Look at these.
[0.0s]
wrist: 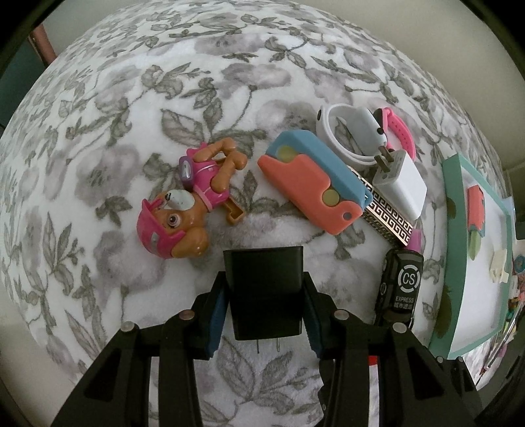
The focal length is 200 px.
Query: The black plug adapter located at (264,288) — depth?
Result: Roughly 9.8 cm.
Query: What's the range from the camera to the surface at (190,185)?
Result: Roughly 10.9 cm.
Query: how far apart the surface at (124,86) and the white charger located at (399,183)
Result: Roughly 27.3 cm.
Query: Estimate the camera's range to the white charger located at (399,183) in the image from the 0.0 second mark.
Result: Roughly 11.4 cm.
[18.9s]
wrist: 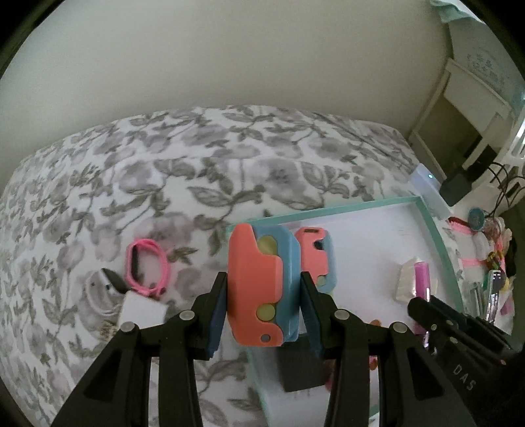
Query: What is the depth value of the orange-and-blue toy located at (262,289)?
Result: Roughly 10.0 cm.
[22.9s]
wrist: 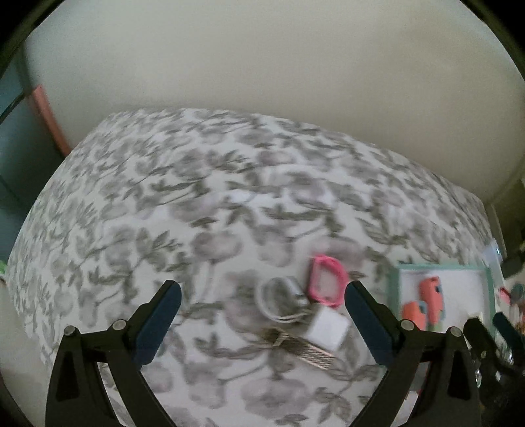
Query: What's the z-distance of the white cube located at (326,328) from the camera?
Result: Roughly 17.9 cm.
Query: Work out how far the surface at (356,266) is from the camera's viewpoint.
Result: Roughly 24.2 cm.
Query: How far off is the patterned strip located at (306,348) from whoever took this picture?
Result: Roughly 18.1 cm.
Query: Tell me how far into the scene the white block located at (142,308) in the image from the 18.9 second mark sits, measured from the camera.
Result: Roughly 14.8 cm.
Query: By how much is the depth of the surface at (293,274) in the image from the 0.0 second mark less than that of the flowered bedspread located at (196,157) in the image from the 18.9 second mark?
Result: 15.7 cm.
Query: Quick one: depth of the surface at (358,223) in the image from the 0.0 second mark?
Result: Roughly 14.0 cm.
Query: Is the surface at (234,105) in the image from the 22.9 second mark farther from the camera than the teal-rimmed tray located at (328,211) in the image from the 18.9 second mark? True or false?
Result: True.
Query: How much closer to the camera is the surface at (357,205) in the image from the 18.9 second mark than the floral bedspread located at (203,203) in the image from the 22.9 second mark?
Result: 5.7 cm.
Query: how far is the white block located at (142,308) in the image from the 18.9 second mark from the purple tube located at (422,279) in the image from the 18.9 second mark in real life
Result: Roughly 24.9 cm.
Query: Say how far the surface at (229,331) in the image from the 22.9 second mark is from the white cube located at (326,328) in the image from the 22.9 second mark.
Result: Roughly 10.5 cm.
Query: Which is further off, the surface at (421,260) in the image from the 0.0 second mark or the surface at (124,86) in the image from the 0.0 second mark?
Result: The surface at (124,86) in the image from the 0.0 second mark.
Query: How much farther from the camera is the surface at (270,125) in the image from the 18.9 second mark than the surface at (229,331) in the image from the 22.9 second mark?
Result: 12.2 cm.
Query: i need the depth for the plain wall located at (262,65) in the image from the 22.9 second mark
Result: Roughly 34.2 cm.
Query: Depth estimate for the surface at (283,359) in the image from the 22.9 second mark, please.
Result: Roughly 18.8 cm.
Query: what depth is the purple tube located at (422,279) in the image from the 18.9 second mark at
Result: Roughly 12.9 cm.
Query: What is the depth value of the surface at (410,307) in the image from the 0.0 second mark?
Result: Roughly 10.1 cm.
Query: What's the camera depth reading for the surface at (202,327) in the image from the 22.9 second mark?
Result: Roughly 20.5 cm.
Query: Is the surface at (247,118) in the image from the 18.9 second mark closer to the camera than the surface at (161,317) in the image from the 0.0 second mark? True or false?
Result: False.
